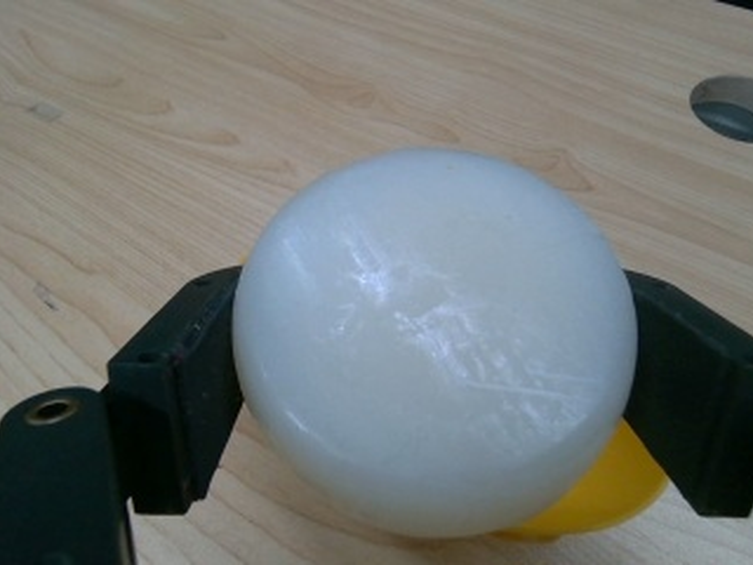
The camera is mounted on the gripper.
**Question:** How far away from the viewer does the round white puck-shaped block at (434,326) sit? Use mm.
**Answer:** 72

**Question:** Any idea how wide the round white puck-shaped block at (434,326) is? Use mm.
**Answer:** 59

